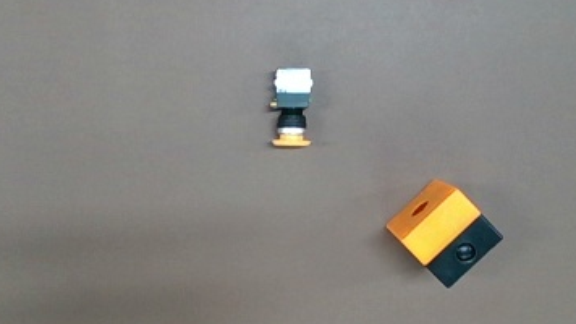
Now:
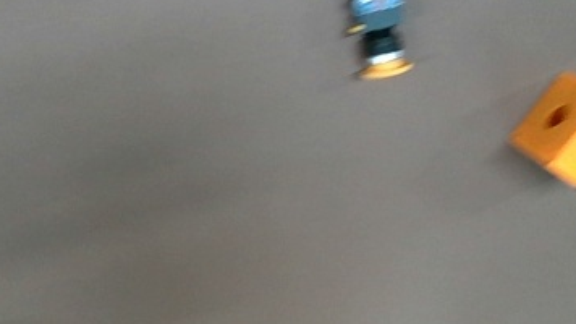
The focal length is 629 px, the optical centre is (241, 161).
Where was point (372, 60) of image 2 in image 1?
[282, 131]
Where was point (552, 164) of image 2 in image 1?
[405, 242]
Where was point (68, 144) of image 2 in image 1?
[29, 148]
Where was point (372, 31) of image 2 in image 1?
[285, 108]
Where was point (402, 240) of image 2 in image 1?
[284, 296]
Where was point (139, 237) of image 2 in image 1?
[65, 240]
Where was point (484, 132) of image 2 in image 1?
[366, 215]
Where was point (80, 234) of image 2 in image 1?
[16, 226]
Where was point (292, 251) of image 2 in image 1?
[189, 284]
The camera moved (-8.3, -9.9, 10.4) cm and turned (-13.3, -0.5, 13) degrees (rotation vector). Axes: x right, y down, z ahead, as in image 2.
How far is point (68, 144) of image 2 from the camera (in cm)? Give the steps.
In image 1: (29, 148)
Lens distortion: small
With the camera's turn undone = (29, 148) rotated by (13.3, 0.5, -13) degrees = (16, 49)
Disparity in y = 49 - 144 = -95 px
Pixels from centre = 49 - 161 = -112 px
Depth = (focal length * move down - pixels from centre * move ahead) / disparity = (629 * (-9.9) - (-112) * 10.4) / (-95) = (-6227.1 - (-1164.8)) / (-95) = -5062.3 / (-95) = 53.3 cm
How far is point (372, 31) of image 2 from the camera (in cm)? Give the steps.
In image 1: (285, 108)
Lens distortion: small
With the camera's turn undone = (285, 108) rotated by (13.3, 0.5, -13) degrees = (262, -53)
Disparity in x = 262 - 372 = -110 px
Pixels from centre = 262 - 241 = 21 px
Depth = (focal length * move right - pixels from centre * move ahead) / disparity = (629 * (-8.3) - 21 * 10.4) / (-110) = (-5220.7 - 218.4) / (-110) = -5439.1 / (-110) = 49.4 cm
